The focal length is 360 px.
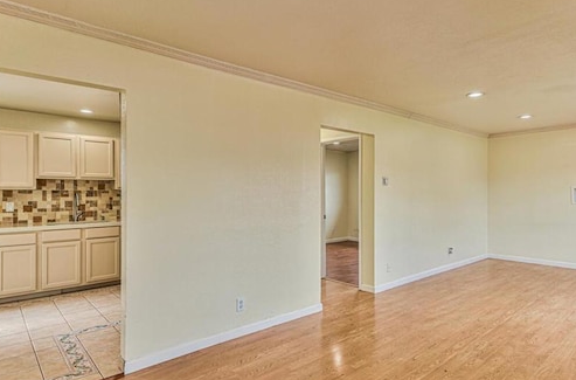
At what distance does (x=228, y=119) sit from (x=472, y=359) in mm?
2933

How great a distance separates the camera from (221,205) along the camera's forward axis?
331 cm

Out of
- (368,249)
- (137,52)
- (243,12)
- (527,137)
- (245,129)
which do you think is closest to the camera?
(243,12)

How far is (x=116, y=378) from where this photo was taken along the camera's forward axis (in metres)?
2.75

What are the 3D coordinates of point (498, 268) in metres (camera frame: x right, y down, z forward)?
(3.65, 1.36, 5.94)

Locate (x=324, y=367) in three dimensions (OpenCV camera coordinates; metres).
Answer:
(0.29, 1.38, 2.79)

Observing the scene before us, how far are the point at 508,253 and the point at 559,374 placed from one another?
464 centimetres

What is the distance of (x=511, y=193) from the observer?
6514 millimetres

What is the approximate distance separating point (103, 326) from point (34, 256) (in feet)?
5.46

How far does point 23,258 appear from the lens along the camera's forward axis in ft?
15.2

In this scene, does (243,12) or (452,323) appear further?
(452,323)

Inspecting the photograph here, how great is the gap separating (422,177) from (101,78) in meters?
4.39

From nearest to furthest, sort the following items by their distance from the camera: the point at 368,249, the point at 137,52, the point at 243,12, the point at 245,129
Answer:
the point at 243,12, the point at 137,52, the point at 245,129, the point at 368,249

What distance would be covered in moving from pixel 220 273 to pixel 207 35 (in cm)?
197

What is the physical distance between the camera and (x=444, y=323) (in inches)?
142

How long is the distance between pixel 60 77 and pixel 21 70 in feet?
0.66

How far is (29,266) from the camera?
4682 mm

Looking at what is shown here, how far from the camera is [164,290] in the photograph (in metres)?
3.00

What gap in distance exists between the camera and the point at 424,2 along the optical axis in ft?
6.93

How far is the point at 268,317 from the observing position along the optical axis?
3642mm

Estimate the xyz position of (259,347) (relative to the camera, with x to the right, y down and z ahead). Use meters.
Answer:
(-0.23, 1.38, 3.18)

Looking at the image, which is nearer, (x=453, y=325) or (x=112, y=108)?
(x=453, y=325)

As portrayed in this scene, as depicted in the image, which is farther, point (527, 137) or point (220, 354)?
point (527, 137)
